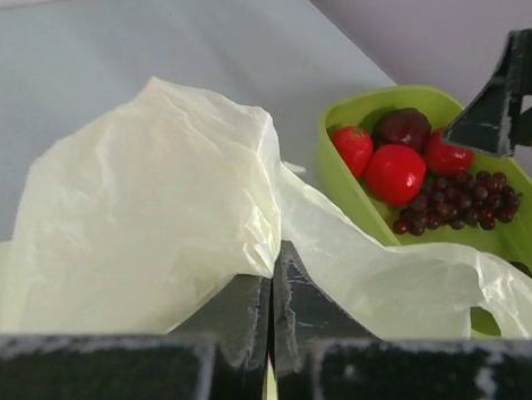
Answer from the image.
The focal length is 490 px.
After turning this image 90 degrees to the left, is the thin cream printed plastic bag near (x=164, y=201) in the top or bottom half? -> bottom
To drag the red fruit near (x=394, y=173) away from the centre of the photo, which way should it be pulled, right or left? -> right
Between the red fruit near (x=394, y=173) and the image centre, which has the larger pixel x-coordinate, the object or the centre? -> the object
